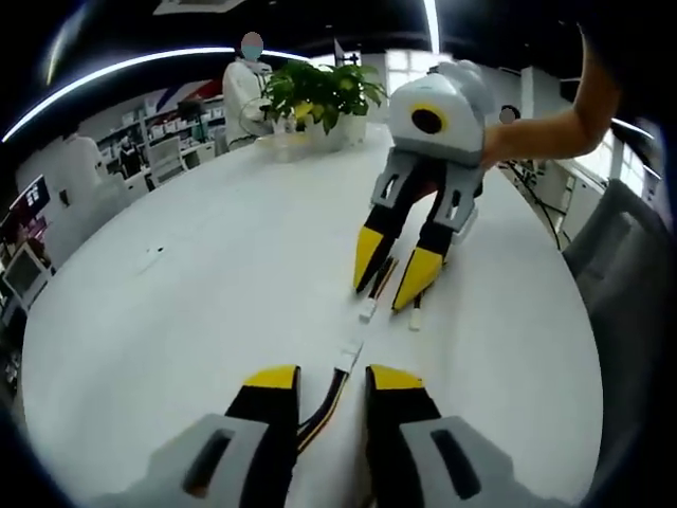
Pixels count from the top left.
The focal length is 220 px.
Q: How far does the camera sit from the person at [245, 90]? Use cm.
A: 109.2
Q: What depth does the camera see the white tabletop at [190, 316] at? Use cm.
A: 17.6
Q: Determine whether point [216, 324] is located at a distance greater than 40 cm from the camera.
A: no
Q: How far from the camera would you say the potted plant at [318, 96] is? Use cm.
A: 48.4
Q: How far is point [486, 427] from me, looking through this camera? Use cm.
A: 8.9
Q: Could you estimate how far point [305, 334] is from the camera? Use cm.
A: 16.2
